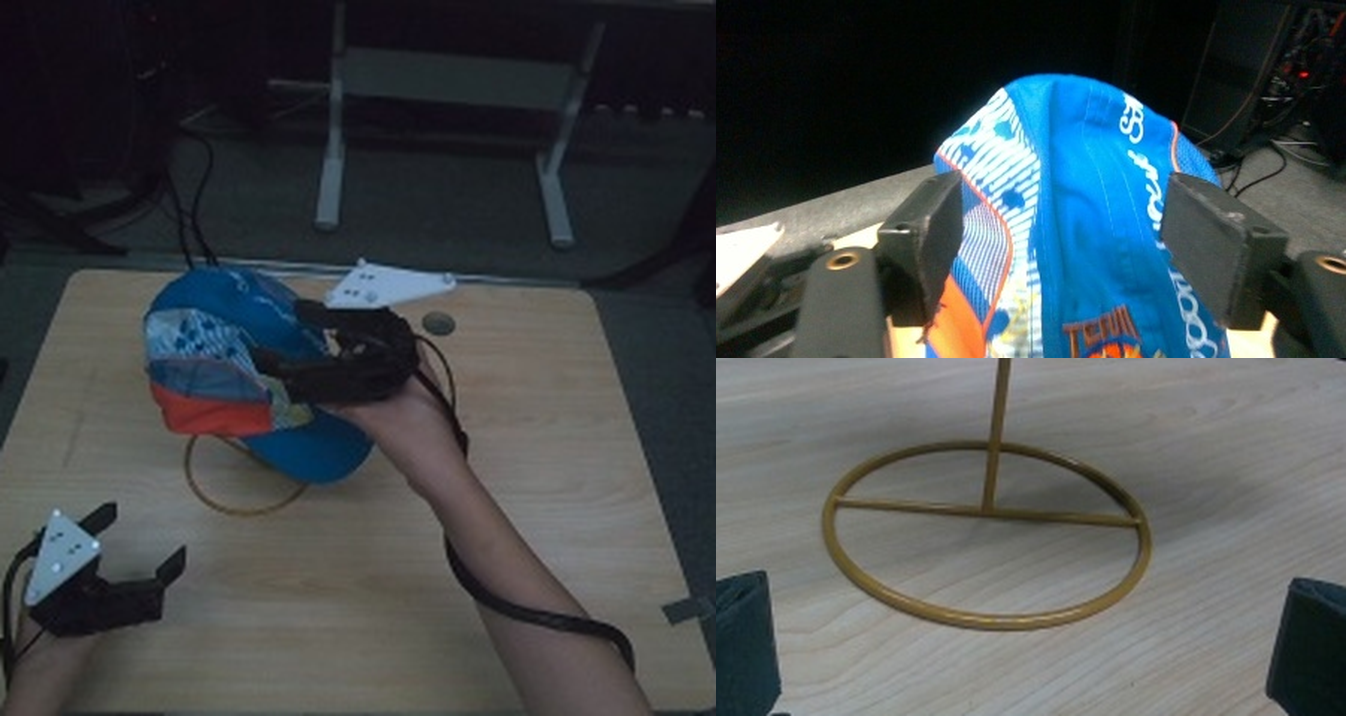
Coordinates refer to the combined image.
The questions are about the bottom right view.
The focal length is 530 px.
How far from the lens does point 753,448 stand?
0.293 metres

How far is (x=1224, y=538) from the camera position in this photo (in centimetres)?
27.9

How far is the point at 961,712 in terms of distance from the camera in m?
0.167

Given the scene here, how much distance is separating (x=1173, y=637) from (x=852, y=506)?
0.529ft

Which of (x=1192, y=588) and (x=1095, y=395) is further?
(x=1095, y=395)

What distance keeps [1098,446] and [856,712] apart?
0.245 meters

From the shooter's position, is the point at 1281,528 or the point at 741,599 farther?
the point at 1281,528

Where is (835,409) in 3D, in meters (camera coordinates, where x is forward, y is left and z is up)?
(0.350, 0.133, 0.086)

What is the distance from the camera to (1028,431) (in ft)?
1.172

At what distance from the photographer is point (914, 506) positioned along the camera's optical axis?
260 mm

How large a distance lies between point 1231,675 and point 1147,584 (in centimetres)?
5.5

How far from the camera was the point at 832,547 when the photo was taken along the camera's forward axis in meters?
0.223

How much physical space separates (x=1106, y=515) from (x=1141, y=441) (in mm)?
115

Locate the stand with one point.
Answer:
[989, 620]

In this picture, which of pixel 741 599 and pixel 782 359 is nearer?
pixel 741 599

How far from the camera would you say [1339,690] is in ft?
0.262

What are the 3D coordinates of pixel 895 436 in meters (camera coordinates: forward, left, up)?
(0.329, 0.086, 0.063)

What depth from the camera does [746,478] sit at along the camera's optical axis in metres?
0.268
